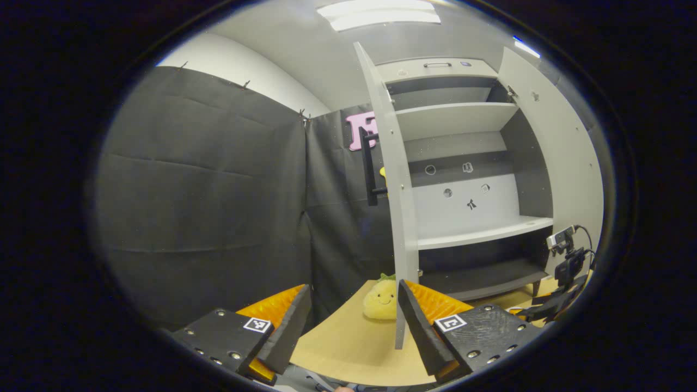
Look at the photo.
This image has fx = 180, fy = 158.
<question>Along the viewing direction, how far away is pixel column 387, row 324?
A. 24.4 centimetres B. 46.7 centimetres</question>
<answer>B. 46.7 centimetres</answer>
<question>Estimate the distance from the camera to pixel column 244, row 177.
A. 22.3 centimetres B. 34.0 centimetres C. 51.9 centimetres D. 79.3 centimetres</question>
<answer>D. 79.3 centimetres</answer>
<question>Can you tell if pixel column 283, row 166 is more than 50 centimetres away from the camera?
A. Yes B. No</question>
<answer>A. Yes</answer>
<question>depth from camera for pixel column 420, row 109
A. 155.9 centimetres B. 84.8 centimetres C. 286.7 centimetres D. 46.1 centimetres</question>
<answer>D. 46.1 centimetres</answer>
<question>Tell me the distance between pixel column 420, row 109 and pixel column 244, row 177.
A. 53.7 centimetres B. 141.7 centimetres C. 87.2 centimetres</question>
<answer>C. 87.2 centimetres</answer>
<question>Estimate the camera's range to pixel column 202, row 239.
A. 38.1 centimetres B. 18.9 centimetres C. 54.1 centimetres D. 26.8 centimetres</question>
<answer>C. 54.1 centimetres</answer>
